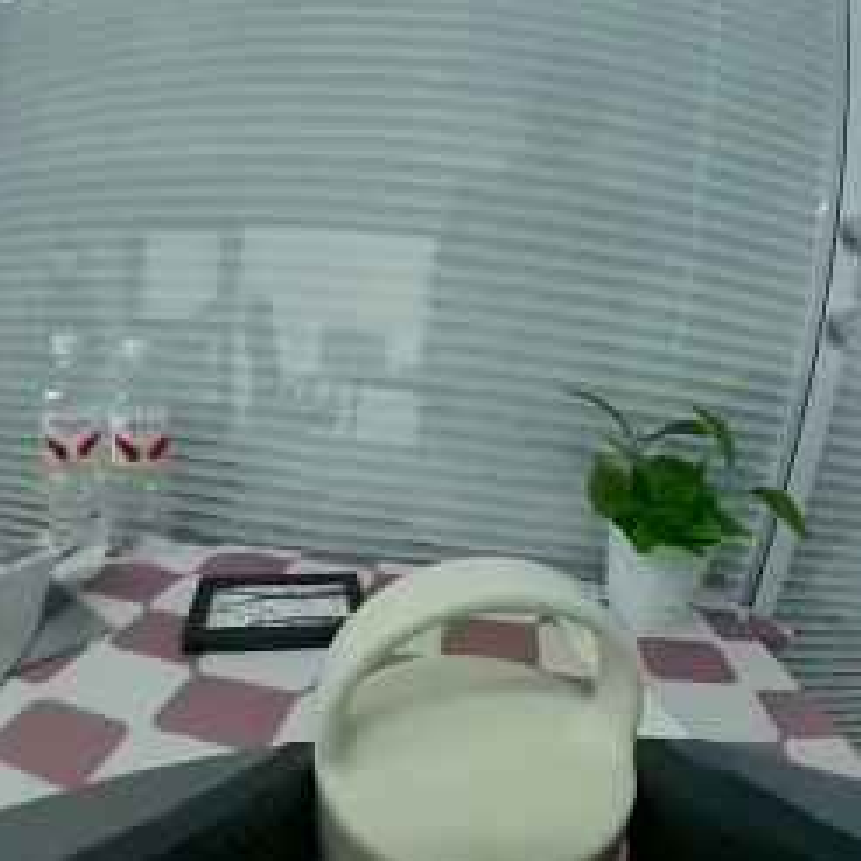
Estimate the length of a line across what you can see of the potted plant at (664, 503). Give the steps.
Actual size ≈ 11.8 cm
Edge pixels: (598, 514), (726, 493)
Apparent size = √((726 − 598)² + (514 − 493)²) = 130 px
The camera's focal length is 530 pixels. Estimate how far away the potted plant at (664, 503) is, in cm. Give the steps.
Depth = focal length × actual size ÷ apparent size = 530 × 11.8 ÷ 130 = 48.1 cm
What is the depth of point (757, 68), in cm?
45.7
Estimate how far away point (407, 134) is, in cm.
48.7
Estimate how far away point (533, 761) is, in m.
0.08
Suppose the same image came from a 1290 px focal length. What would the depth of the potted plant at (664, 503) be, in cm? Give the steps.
Depth = focal length × actual size ÷ apparent size = 1290 × 11.8 ÷ 130 = 117.1 cm
